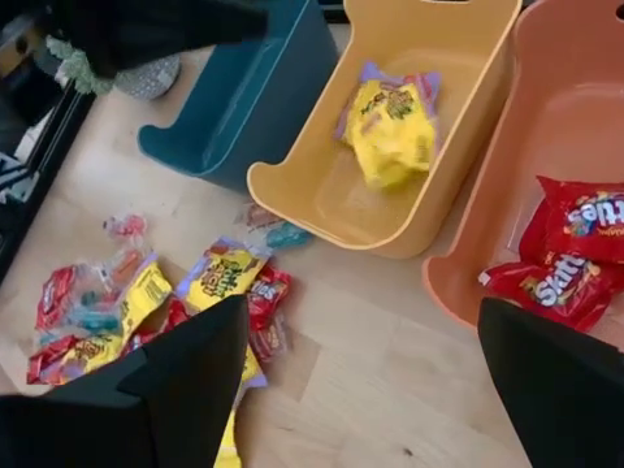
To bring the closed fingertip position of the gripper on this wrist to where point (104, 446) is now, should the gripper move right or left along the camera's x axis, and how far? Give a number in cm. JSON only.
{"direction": "left", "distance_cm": 3.9}

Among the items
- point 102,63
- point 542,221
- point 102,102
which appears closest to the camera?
point 102,63

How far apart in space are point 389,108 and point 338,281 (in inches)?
5.83

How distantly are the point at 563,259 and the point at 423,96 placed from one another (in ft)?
0.541

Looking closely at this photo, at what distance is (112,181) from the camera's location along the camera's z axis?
0.580 meters

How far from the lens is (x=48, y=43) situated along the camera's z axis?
7.12 inches

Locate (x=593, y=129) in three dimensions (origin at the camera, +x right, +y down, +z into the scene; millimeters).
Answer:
(191, -71, 278)

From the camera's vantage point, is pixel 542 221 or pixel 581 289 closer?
pixel 581 289

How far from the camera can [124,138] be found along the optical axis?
59.8 cm

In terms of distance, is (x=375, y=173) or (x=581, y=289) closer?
(x=581, y=289)

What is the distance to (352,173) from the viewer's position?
14.63 inches

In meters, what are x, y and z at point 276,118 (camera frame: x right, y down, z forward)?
(-0.031, -0.102, 0.376)

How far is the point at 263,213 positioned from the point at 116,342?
0.209m

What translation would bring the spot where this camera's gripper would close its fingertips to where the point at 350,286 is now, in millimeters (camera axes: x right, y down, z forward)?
(17, 24, 234)

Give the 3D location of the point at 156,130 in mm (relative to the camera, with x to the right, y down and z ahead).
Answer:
(-160, -107, 442)

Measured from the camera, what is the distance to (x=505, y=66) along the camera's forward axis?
0.873 ft

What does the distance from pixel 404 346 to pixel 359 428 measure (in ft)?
0.222

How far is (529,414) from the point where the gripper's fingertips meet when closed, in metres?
0.043

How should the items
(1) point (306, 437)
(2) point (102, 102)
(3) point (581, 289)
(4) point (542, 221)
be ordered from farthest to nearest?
(2) point (102, 102), (1) point (306, 437), (4) point (542, 221), (3) point (581, 289)

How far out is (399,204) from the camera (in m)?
0.338

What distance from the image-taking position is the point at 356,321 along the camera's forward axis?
1.084ft

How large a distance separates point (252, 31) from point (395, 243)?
0.141 meters

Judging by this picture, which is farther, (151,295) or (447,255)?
(151,295)

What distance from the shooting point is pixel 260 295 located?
0.366 meters

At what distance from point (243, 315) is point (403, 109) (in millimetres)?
279

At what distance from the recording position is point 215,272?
15.51 inches

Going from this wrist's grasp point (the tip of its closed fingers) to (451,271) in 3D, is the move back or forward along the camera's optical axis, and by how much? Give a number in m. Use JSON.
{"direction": "forward", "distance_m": 0.148}
